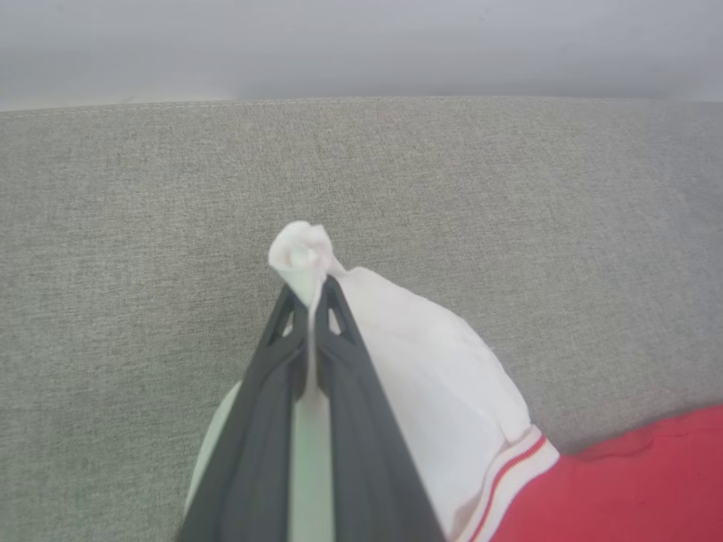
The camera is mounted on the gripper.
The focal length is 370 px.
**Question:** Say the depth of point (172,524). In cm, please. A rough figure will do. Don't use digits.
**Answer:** fourteen centimetres

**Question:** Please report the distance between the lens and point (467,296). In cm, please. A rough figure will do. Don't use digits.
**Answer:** twenty centimetres

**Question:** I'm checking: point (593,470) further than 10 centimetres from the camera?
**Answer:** yes

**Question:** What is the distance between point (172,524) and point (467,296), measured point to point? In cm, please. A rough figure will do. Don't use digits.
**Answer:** sixteen centimetres

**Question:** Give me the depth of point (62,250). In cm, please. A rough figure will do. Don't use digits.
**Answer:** sixteen centimetres

